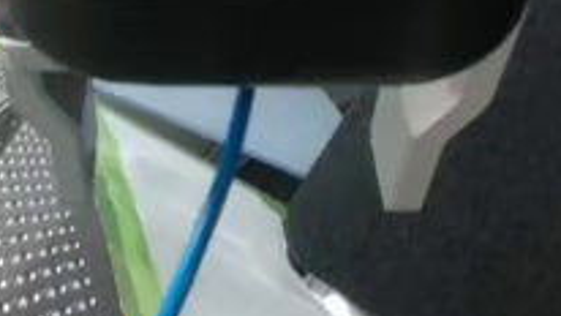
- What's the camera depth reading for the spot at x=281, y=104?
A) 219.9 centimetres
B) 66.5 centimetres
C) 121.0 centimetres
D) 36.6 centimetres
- C
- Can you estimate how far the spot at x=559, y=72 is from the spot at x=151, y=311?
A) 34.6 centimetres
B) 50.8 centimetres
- B
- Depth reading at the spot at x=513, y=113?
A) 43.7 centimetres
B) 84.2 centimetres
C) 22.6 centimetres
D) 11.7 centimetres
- B
